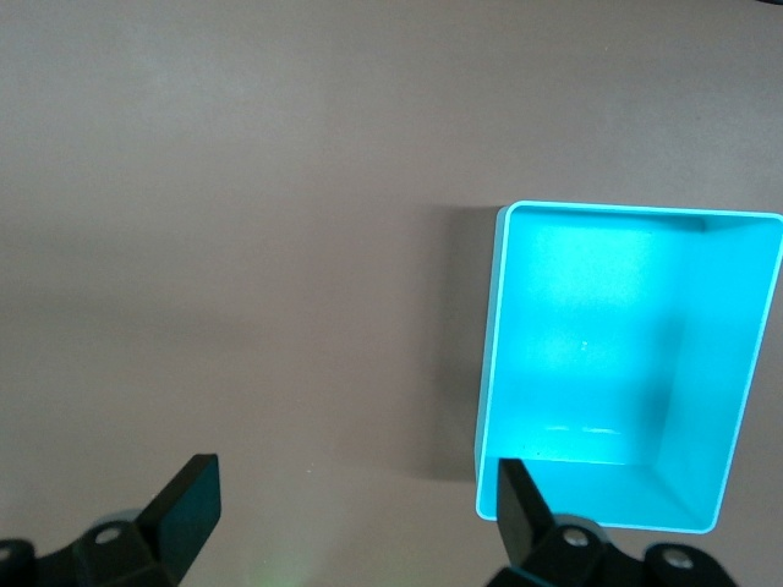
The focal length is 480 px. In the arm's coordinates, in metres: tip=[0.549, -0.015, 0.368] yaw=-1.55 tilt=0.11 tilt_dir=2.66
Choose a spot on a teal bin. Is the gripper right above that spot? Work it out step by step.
Teal bin: pixel (489, 355)
Going straight down, the gripper lands at: (399, 278)
Offset right in the image: about 0.088 m
Offset up in the image: about -0.059 m
Image right, in the arm's axes = (cos(yaw), sin(yaw)) = (cos(-1.55), sin(-1.55)) = (0.021, -1.000)
Image up, in the arm's axes = (-sin(yaw), cos(yaw)) = (1.000, 0.021)
Move = offset right * image right + offset up * image up = 0.088 * (0.021, -1.000) + (-0.059) * (1.000, 0.021) = (-0.057, -0.089) m
Goal = tip + move = (0.549, -0.015) + (-0.057, -0.089) = (0.492, -0.104) m
Length of the move = sqrt((-0.057)^2 + (-0.089)^2) = 0.106 m
Lined up (within 0.02 m)? 0.106 >= 0.02, so no
